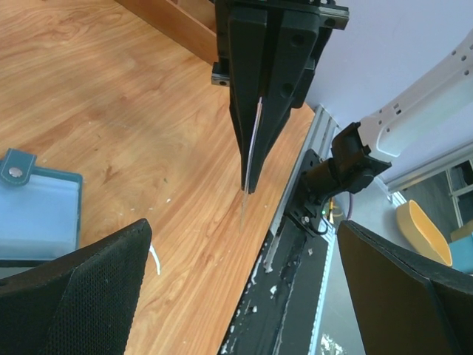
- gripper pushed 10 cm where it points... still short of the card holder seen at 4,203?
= no
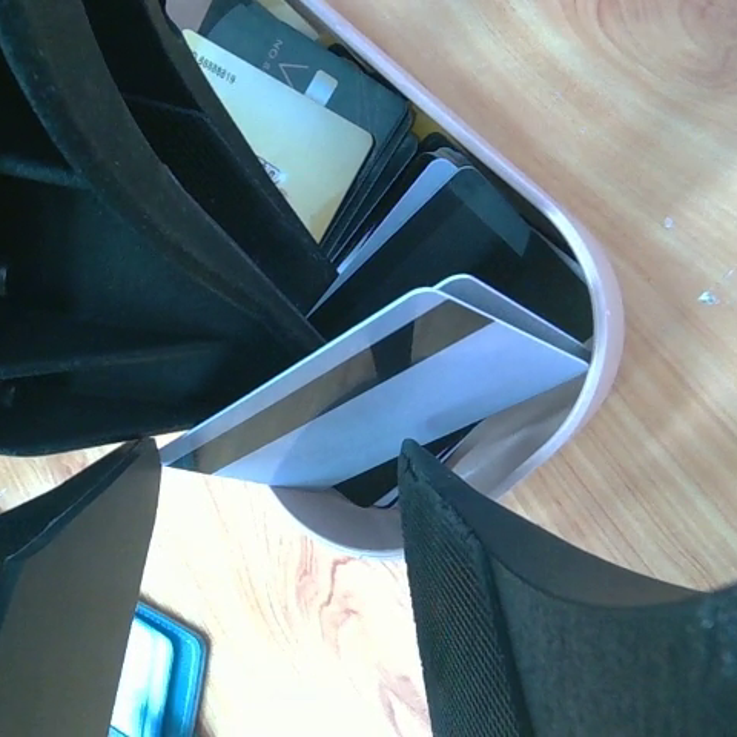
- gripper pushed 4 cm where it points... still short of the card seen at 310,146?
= yes
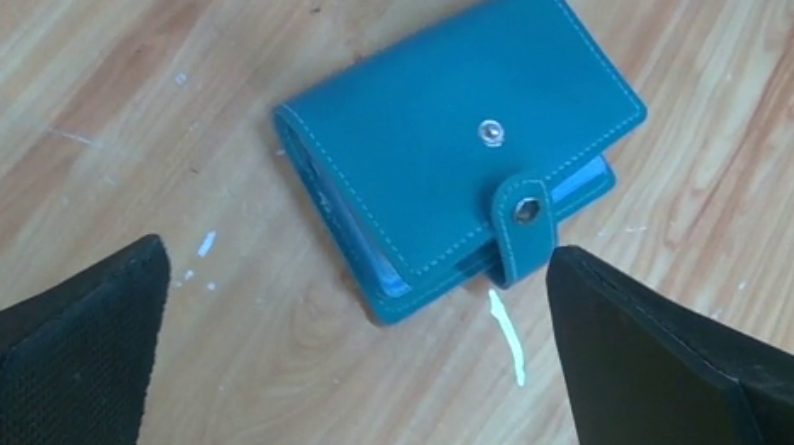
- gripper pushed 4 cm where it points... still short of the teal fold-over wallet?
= yes
